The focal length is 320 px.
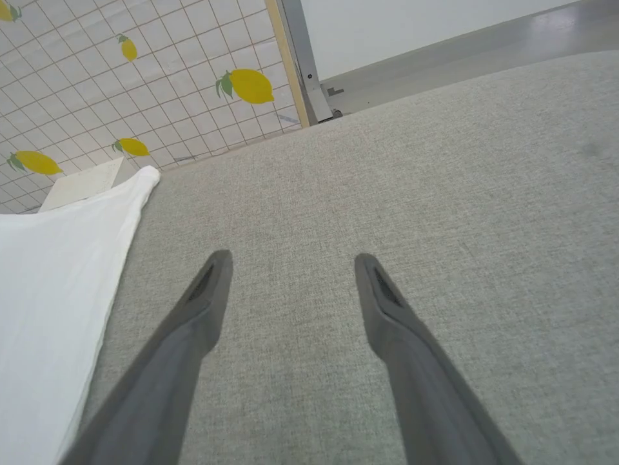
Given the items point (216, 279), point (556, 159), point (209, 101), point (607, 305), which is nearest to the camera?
point (216, 279)

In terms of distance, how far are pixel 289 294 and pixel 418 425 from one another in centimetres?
9.9

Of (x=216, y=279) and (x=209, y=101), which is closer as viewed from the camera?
(x=216, y=279)

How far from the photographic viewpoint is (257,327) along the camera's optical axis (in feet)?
0.497

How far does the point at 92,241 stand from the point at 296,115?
62.5 centimetres

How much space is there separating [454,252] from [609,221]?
67 millimetres

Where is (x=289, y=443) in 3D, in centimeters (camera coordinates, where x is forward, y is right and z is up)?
(11.9, -0.8, -7.9)

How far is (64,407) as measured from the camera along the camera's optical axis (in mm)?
144

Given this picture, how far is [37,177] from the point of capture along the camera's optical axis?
31.10 inches

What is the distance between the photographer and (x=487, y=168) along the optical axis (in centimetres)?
18.5

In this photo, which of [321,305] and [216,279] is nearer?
[216,279]

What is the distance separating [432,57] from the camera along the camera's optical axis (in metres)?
0.895

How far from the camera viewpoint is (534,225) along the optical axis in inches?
6.10

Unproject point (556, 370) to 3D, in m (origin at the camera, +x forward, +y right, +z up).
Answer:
(0.116, 0.087, -0.048)

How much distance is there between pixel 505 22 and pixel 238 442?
1106 millimetres

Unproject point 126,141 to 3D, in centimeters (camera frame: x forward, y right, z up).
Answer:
(75.3, -45.6, 22.7)

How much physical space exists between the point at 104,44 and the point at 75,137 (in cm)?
25.9

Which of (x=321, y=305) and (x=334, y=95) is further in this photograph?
(x=334, y=95)

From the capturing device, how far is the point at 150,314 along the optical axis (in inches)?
6.70

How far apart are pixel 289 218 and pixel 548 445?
0.147 m

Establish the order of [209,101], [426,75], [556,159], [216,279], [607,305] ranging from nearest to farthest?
1. [216,279]
2. [607,305]
3. [556,159]
4. [209,101]
5. [426,75]

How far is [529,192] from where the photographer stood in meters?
0.167

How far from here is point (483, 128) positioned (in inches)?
8.27
